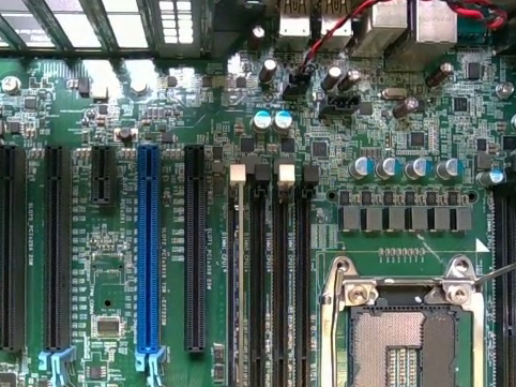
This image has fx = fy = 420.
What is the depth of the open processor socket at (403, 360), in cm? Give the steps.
Actual span ≈ 7.7 cm
Edge pixels: (321, 361), (484, 360)
Span in the image = sqrt((484 - 321)^2 + (361 - 360)^2) = 163 px
Depth = focal length * actual span / span in the image = 420 * 7.7 / 163 = 19.8 cm
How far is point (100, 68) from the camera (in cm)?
19.4
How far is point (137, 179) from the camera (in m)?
0.185
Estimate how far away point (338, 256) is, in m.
0.193
